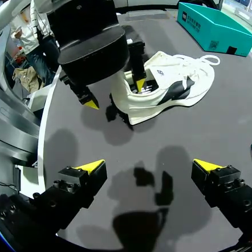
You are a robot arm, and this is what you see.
From where the picture was taken, the shoe at pixel 169,84 is about 0.211 m away.
Measured from the camera, the surface at 219,88 is 0.274 m away.
As the crow flies, the shoe at pixel 169,84 to the surface at 217,26 is 0.350 m.
